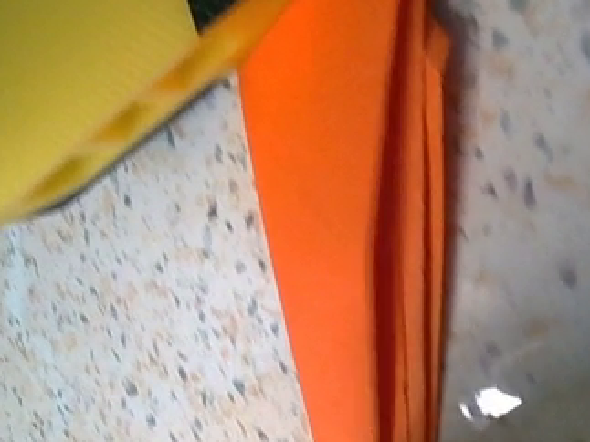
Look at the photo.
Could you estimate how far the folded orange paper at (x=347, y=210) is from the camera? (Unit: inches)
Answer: About 3.3in.
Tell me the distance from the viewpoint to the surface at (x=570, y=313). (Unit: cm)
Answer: Approximately 6.9cm.
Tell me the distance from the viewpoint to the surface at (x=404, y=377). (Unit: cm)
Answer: 8.5cm.
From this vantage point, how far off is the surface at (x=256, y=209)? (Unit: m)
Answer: I'd estimate 0.105m.
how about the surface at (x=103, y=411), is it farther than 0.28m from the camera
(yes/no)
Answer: No.
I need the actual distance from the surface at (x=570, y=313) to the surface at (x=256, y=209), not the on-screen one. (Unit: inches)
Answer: Roughly 2.0in in a straight line.
